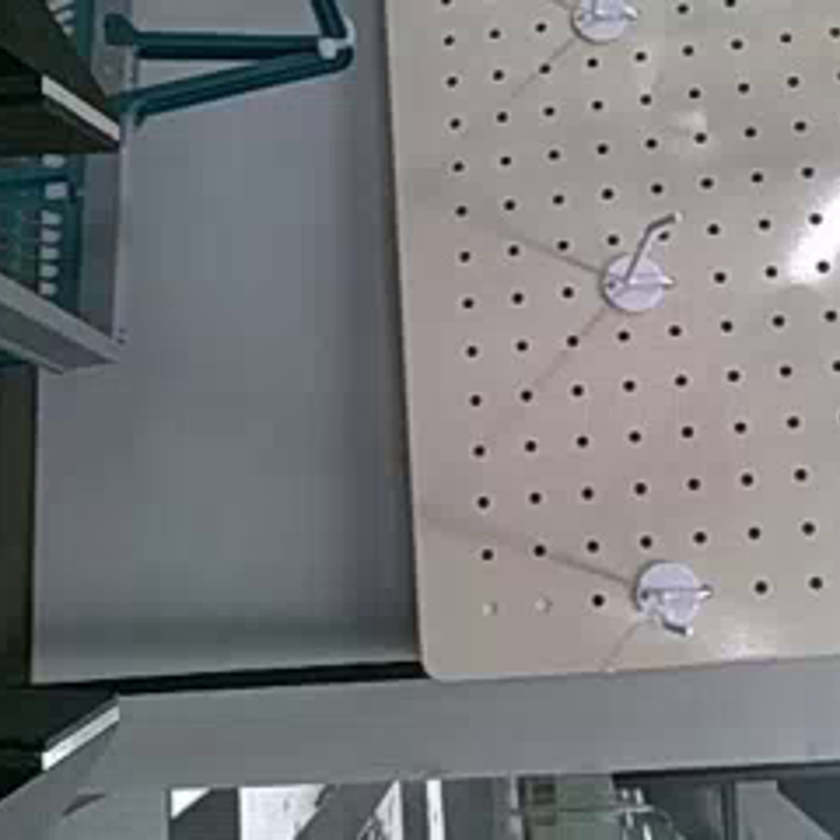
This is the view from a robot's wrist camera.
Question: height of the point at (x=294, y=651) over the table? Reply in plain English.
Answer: Its height is 0.0 inches.

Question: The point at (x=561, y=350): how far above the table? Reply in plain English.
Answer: Its height is 1.3 inches.

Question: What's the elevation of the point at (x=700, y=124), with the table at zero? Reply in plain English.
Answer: Its height is 1.1 inches.

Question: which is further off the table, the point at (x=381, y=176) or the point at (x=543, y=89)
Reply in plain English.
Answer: The point at (x=543, y=89) is higher.

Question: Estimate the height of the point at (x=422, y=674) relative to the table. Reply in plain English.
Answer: Its height is 1.1 inches.

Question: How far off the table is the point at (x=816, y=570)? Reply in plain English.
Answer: Its height is 1.1 inches.

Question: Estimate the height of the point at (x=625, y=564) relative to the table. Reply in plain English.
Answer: Its height is 1.3 inches.

